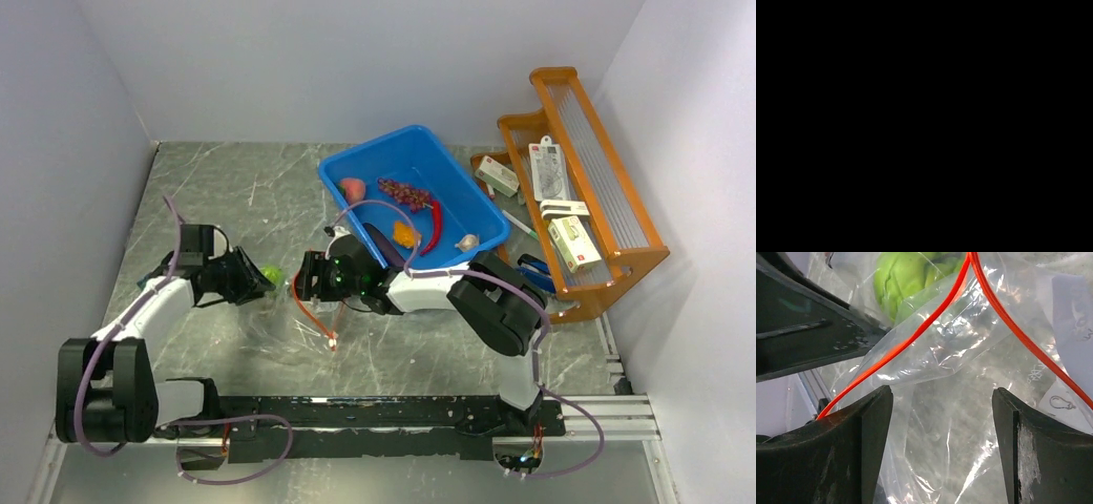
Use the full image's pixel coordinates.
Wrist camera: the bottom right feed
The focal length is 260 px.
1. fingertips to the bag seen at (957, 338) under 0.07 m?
yes
